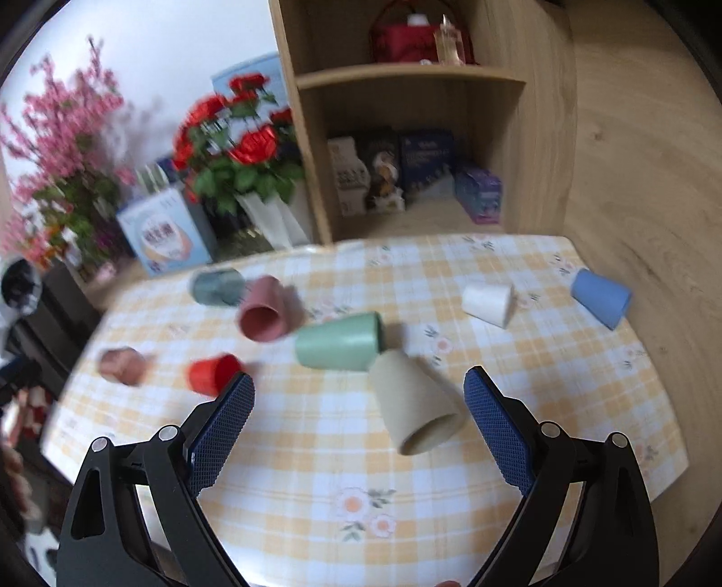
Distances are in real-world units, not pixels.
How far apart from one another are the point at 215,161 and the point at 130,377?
41.3 cm

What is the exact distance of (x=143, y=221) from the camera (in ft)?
1.965

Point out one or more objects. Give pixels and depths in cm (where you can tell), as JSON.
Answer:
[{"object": "pink cup", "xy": [264, 311]}, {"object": "green cup", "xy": [339, 340], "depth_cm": 32.3}, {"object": "beige cup", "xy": [415, 406], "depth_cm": 24.0}]

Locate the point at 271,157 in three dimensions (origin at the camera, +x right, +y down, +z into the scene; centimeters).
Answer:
(-13.4, -22.5, 38.6)

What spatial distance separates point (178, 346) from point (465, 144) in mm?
906

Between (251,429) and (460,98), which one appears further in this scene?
(460,98)

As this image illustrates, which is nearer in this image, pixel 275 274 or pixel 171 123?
pixel 275 274

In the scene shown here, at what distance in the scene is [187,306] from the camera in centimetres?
52.3

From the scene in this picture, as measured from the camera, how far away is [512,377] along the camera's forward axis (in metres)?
0.307

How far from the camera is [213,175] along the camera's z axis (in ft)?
1.294

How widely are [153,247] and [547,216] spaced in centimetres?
104.0

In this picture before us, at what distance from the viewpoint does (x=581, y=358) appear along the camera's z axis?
0.297 m

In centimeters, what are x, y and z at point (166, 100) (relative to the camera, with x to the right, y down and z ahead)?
(-64.2, -67.4, 59.3)

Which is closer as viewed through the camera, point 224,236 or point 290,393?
point 290,393

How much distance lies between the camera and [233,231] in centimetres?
79.9

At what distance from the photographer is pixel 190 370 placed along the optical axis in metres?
0.328

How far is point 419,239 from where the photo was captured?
1.856 ft

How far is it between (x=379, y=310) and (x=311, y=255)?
0.210 meters
